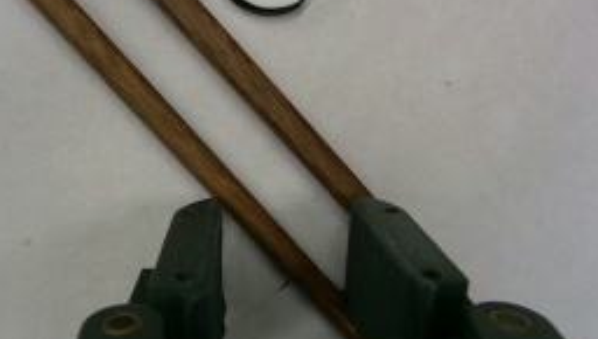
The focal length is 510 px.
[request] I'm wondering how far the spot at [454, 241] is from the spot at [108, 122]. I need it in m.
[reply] Just about 0.080 metres.
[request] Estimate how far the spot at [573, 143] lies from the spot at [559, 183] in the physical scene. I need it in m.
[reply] That's roughly 0.010 metres.
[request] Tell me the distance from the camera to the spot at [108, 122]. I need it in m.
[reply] Roughly 0.105 metres from the viewpoint.
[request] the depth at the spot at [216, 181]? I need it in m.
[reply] Depth: 0.107 metres.
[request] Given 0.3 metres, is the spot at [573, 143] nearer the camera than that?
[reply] yes
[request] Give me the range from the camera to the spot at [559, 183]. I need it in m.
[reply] It's roughly 0.121 metres from the lens.
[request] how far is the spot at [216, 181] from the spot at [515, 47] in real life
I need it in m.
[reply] About 0.074 metres apart.
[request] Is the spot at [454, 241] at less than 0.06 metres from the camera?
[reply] no
